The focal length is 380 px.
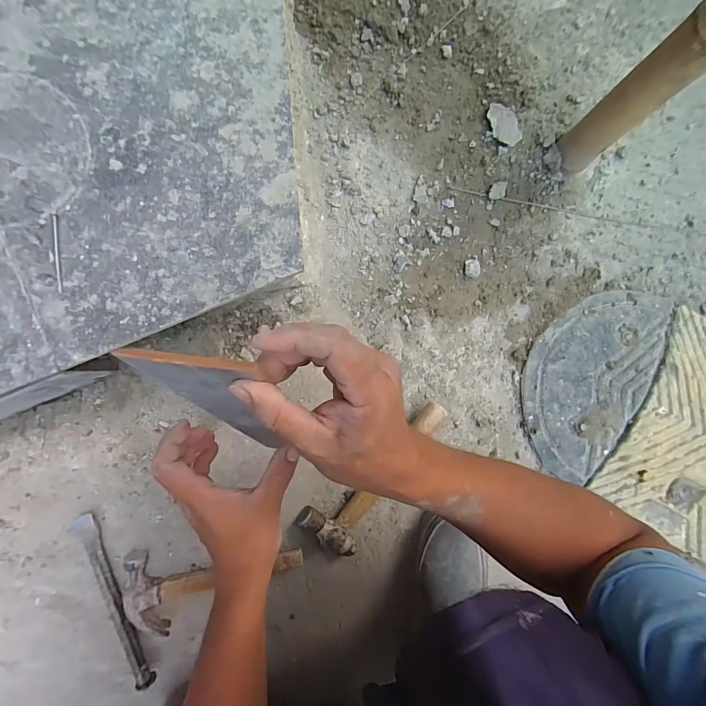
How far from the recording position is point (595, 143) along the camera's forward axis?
1.690 ft

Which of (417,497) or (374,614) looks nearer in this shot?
(417,497)

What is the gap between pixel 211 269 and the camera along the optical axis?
0.376 metres

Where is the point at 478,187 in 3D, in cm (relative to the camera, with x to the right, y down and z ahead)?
(19.9, -26.2, 60.0)

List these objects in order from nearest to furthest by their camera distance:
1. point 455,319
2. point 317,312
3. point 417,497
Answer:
point 417,497 < point 317,312 < point 455,319

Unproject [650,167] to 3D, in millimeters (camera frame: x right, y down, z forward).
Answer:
(486, -303, 620)

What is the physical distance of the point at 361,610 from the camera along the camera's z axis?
0.569 metres

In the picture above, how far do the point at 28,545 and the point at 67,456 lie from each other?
0.122m

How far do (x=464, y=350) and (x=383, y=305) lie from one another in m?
0.145

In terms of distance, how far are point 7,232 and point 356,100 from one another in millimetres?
480

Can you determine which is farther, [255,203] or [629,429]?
[629,429]

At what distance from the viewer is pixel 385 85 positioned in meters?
0.580

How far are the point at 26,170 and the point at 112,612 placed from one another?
1.705 ft

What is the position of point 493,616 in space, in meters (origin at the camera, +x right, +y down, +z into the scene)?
(0.073, 0.138, 0.198)

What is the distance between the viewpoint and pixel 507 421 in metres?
0.582

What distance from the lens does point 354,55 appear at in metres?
0.576

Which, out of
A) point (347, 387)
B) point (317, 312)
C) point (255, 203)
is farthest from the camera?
point (317, 312)

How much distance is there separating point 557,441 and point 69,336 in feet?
2.079

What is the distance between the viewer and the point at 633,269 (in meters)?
0.604

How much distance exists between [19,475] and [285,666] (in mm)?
445

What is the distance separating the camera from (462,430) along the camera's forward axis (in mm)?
576

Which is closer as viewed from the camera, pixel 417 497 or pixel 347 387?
pixel 347 387

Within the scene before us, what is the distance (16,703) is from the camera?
49.5 centimetres
